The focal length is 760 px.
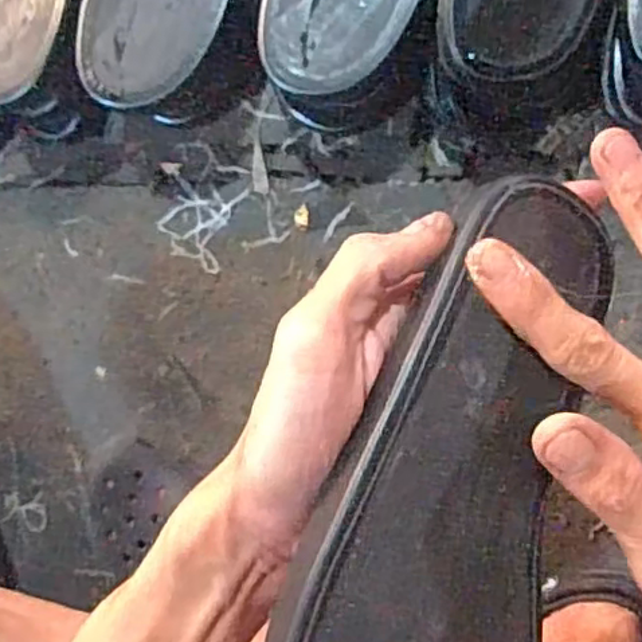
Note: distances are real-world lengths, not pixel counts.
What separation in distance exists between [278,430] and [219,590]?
0.073 metres

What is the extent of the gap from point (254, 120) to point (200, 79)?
0.153 ft

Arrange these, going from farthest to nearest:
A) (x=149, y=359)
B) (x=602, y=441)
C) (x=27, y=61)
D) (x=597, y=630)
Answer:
(x=149, y=359), (x=27, y=61), (x=597, y=630), (x=602, y=441)

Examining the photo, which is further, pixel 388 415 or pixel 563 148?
pixel 563 148

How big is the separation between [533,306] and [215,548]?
137 millimetres

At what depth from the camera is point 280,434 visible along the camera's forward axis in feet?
0.783

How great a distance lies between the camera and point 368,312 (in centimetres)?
25.4

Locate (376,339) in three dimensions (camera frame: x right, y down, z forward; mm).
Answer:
(20, 6, 260)

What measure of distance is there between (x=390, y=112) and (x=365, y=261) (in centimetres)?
31.9

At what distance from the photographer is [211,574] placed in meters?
0.269

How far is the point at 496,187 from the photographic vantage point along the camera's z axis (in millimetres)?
259

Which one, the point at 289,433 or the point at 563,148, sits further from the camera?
the point at 563,148

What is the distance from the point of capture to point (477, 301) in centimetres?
25.1

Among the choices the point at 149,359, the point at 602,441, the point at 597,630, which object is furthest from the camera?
the point at 149,359

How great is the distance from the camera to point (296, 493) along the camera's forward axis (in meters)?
0.244

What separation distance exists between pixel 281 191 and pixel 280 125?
0.048 metres

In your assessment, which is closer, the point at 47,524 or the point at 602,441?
the point at 602,441

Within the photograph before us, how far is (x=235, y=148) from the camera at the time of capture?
22.50 inches

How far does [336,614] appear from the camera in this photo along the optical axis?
0.227m

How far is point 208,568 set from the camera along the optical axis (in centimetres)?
26.9

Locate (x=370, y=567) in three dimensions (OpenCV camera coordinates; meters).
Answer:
(0.015, 0.076, 0.232)

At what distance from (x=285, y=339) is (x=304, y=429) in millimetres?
29

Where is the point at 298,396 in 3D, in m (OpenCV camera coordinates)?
(-0.006, 0.024, 0.237)
